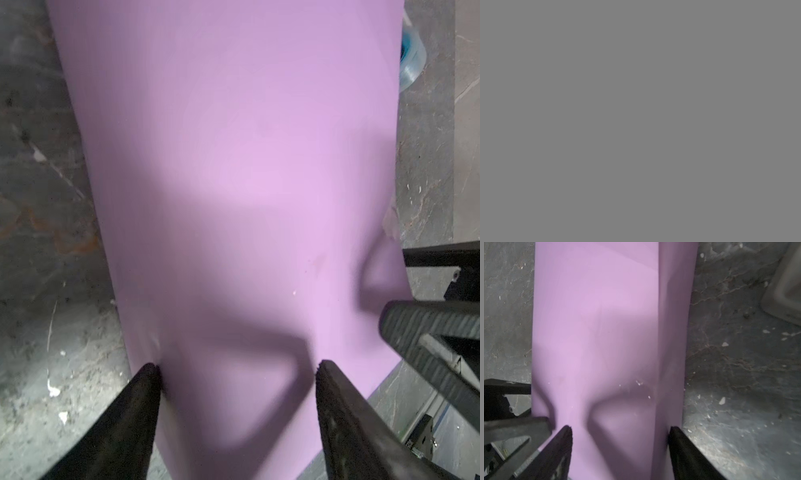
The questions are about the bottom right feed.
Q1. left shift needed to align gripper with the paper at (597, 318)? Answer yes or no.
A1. Yes.

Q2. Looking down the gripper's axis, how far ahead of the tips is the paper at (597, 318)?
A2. ~1.2 inches.

